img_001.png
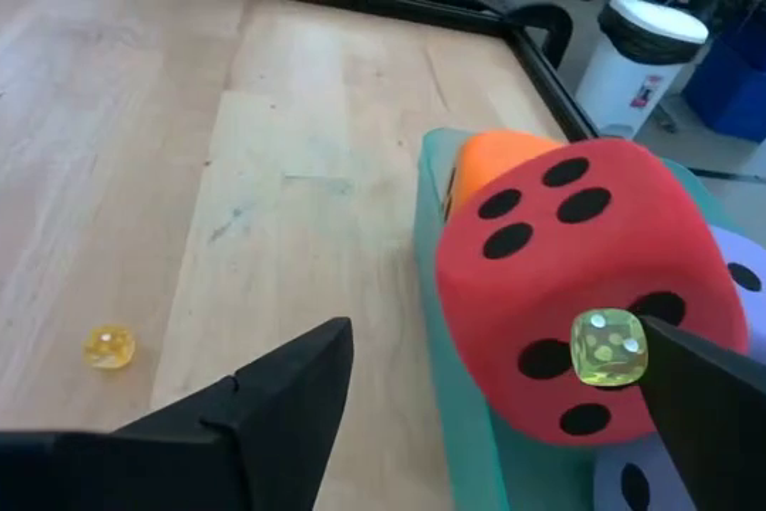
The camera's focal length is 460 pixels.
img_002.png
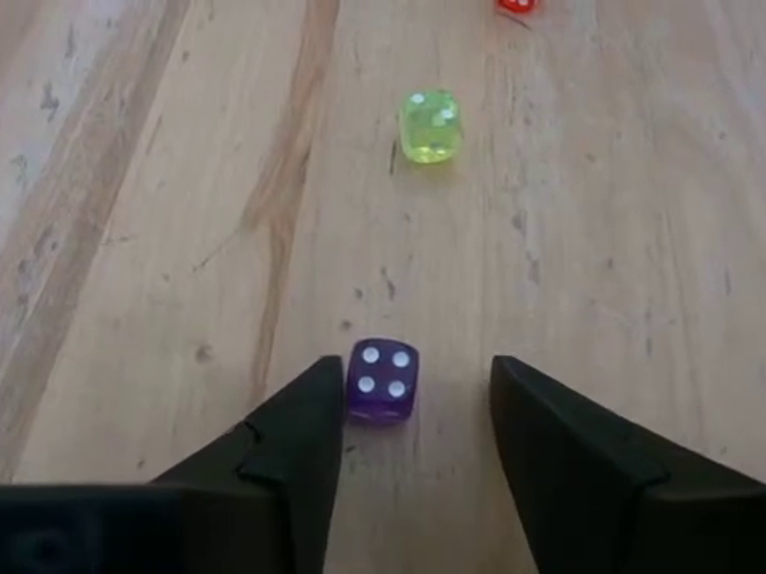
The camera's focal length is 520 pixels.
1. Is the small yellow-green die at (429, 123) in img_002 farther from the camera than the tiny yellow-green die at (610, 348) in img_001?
yep
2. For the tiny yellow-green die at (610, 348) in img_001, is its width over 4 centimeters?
nope
